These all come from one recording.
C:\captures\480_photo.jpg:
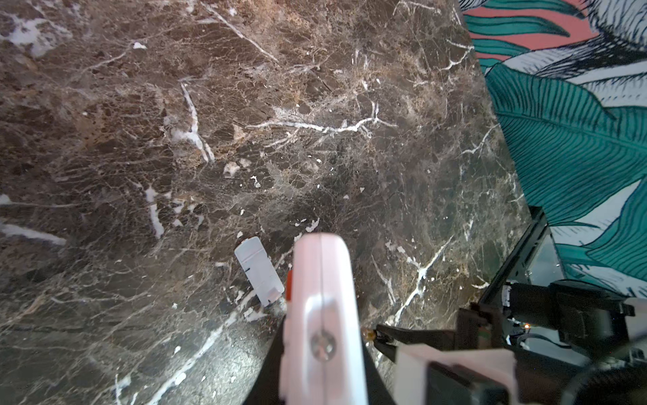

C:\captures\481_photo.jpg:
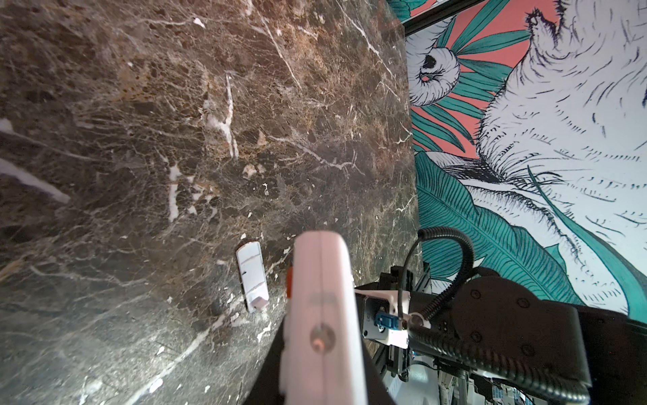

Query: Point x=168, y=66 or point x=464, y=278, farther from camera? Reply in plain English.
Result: Between point x=464, y=278 and point x=168, y=66, the one that lies farther from the camera is point x=464, y=278.
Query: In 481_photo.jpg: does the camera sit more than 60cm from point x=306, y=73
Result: nope
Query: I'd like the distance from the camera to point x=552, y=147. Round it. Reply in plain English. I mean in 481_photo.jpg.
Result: The camera is separated from point x=552, y=147 by 57cm.
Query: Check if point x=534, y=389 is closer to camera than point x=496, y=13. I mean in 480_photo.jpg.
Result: yep
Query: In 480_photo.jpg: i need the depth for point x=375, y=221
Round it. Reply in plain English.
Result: Point x=375, y=221 is at a depth of 30cm.
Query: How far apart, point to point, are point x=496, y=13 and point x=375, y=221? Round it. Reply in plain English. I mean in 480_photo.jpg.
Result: distance from point x=496, y=13 to point x=375, y=221 is roughly 59cm
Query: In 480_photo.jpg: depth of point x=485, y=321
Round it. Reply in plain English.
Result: Point x=485, y=321 appears at a camera distance of 17cm.
